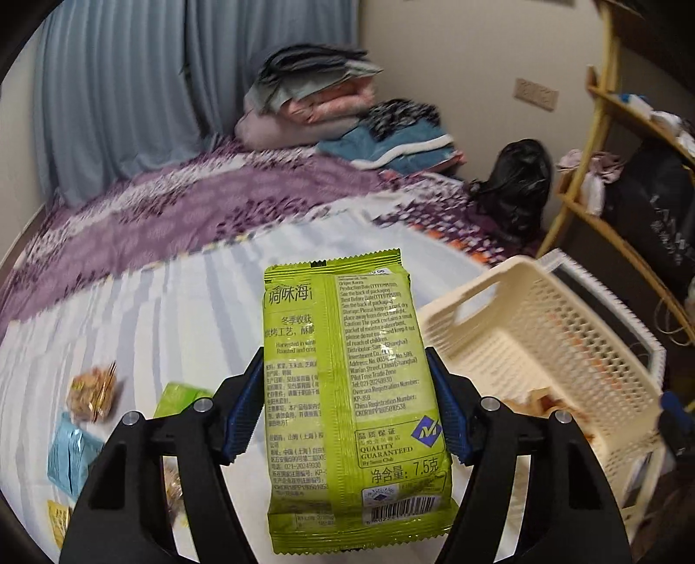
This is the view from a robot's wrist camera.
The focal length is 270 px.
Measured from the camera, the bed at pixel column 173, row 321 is 31.5 centimetres away.
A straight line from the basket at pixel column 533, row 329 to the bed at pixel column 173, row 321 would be 46.8 centimetres long.
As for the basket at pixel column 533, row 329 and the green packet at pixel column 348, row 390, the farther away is the basket.
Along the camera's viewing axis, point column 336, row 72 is 89.0 centimetres out.
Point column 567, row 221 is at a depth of 65.7 centimetres.
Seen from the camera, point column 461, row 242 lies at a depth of 64.4 centimetres.
